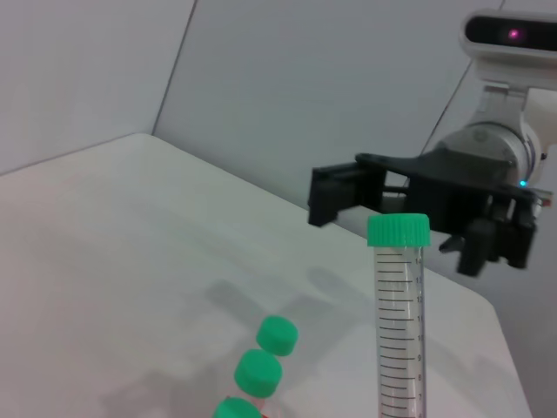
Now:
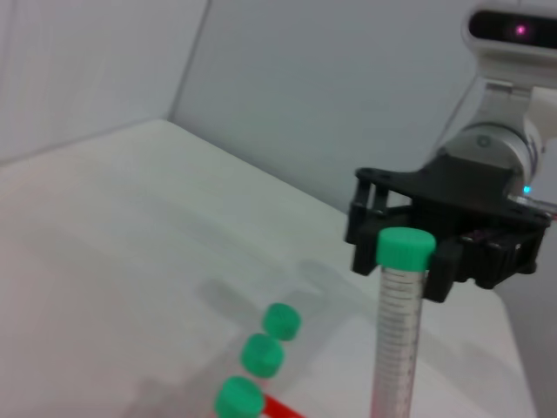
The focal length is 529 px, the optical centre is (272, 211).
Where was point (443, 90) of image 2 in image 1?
[429, 95]
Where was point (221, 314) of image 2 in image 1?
[212, 331]
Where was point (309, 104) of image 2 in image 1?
[294, 114]
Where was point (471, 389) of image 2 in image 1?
[473, 399]
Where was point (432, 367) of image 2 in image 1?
[432, 377]
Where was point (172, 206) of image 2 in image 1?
[158, 221]
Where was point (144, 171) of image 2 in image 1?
[127, 186]
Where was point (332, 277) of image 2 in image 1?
[325, 288]
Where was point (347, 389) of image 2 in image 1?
[347, 405]
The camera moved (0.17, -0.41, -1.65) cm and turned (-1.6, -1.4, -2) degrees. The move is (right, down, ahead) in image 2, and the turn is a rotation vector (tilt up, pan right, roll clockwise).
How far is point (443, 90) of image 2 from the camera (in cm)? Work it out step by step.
Match in image 1: (429, 95)
Lens distortion: small
Without the rotation = (429, 95) rotated by (1.6, 1.4, 2) degrees = (449, 84)
Shift in x = 449 - 443 = 6 px, too small to triangulate
Depth ~ 73.5 cm
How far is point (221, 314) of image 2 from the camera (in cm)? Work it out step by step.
Match in image 1: (212, 331)
Lens distortion: small
Without the rotation = (212, 331) rotated by (1.6, 1.4, 2) degrees = (222, 313)
Shift in x = 222 - 221 = 1 px, too small to triangulate
Depth ~ 46.2 cm
